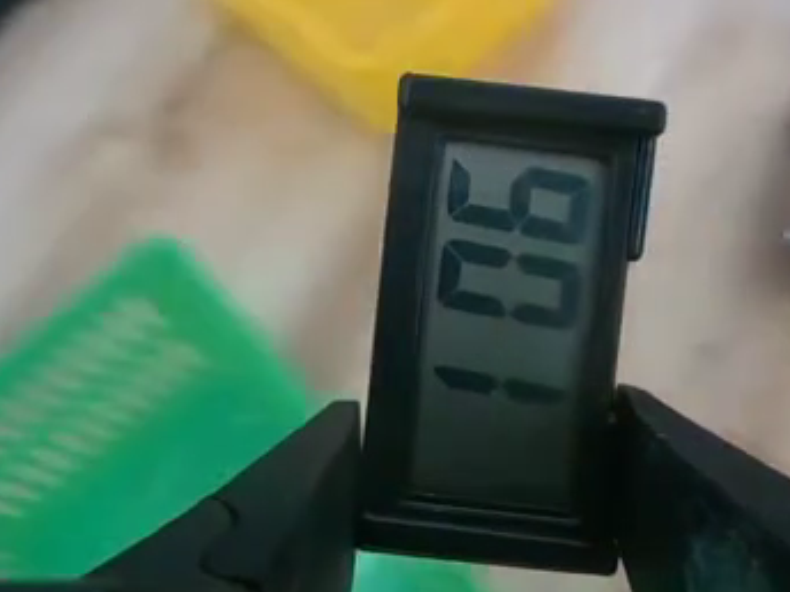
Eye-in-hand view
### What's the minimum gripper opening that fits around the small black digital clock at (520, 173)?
Just about 3.1cm.

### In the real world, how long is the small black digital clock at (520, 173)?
Probably 5.9cm.

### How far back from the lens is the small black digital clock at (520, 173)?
The small black digital clock at (520, 173) sits about 9.5cm away.

